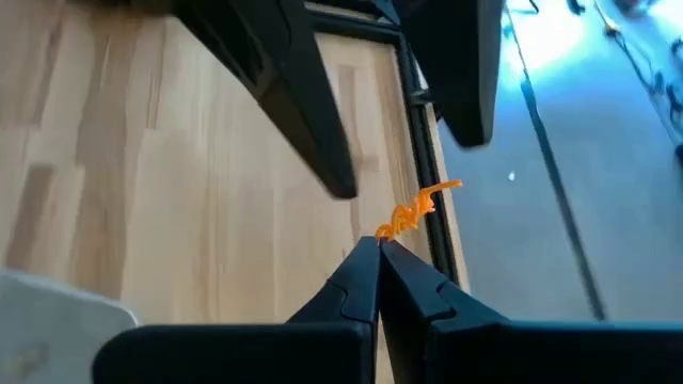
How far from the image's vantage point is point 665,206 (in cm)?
195.8

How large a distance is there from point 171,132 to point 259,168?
100 millimetres

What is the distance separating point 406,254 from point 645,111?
2919 mm

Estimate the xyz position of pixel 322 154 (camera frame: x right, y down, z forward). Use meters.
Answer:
(-0.007, -0.010, 0.091)

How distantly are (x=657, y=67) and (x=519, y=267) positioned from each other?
84.14 inches

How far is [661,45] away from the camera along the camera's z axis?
2593mm

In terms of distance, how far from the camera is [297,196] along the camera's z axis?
0.388 meters

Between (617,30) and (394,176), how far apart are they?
3020 mm

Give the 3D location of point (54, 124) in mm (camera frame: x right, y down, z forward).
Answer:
(-288, -67, 337)

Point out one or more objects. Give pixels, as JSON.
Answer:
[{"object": "orange trinket", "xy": [386, 235]}]

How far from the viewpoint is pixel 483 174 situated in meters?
1.641

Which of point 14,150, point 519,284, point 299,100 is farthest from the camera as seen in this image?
point 519,284

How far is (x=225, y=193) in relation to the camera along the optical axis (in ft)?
1.196

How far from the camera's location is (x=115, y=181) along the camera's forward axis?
335 millimetres

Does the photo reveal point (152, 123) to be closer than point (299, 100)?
No

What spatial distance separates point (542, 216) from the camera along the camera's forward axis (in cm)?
165.7

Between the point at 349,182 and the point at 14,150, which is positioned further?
the point at 14,150

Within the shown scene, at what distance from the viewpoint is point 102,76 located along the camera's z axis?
36.8 centimetres
